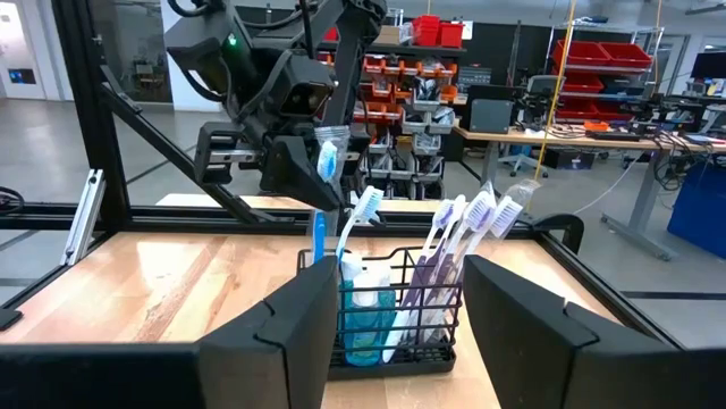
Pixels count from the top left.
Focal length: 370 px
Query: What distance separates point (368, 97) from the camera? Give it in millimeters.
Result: 2288 mm
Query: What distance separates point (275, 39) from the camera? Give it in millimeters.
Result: 422 mm
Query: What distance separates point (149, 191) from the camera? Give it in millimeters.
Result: 2964 mm
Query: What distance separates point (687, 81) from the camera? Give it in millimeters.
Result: 4484 mm
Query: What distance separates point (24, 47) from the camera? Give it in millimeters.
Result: 4560 mm
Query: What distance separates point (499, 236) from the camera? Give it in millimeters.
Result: 295 mm
